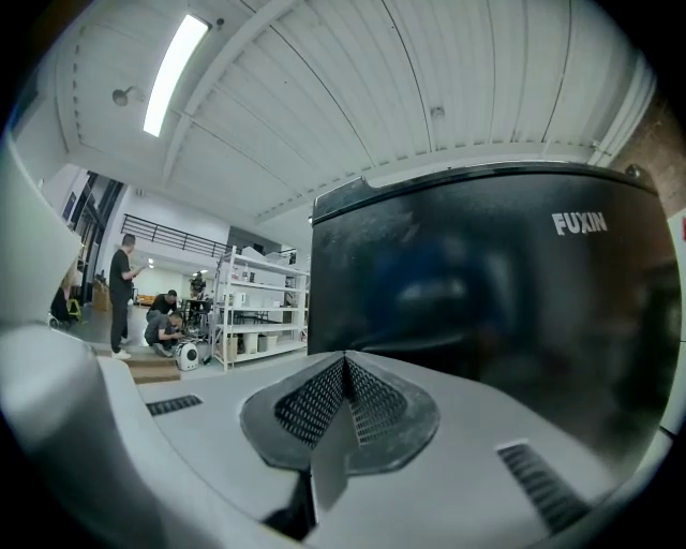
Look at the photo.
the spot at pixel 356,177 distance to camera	201 centimeters.
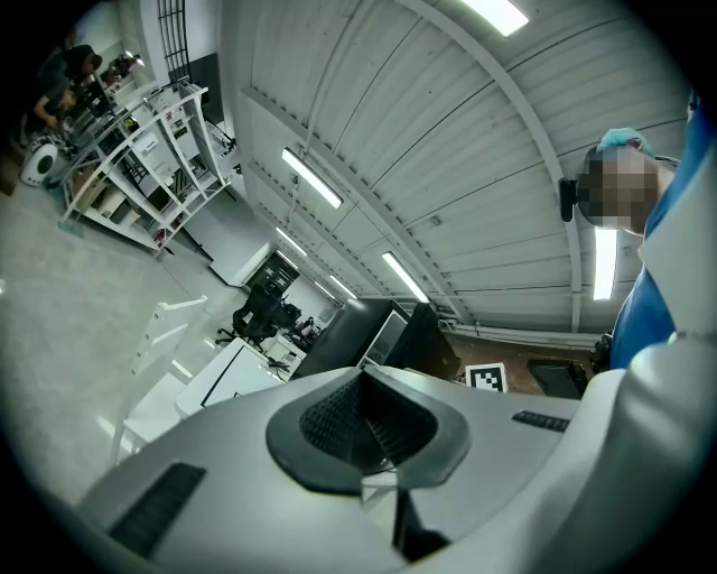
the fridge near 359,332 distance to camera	49 centimeters.
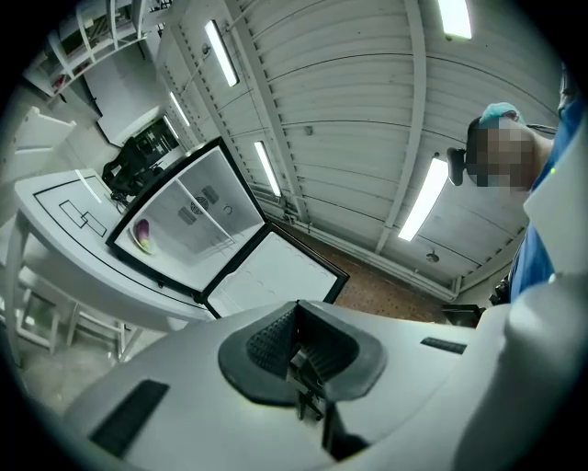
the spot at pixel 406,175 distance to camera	121 centimeters.
